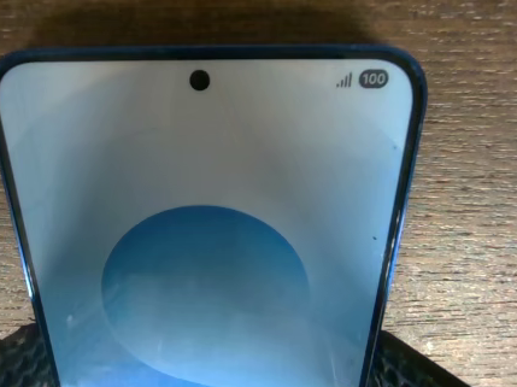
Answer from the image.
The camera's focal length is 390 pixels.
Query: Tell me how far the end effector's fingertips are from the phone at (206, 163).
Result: 4.9cm.
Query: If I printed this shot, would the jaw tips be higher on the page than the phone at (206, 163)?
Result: No.
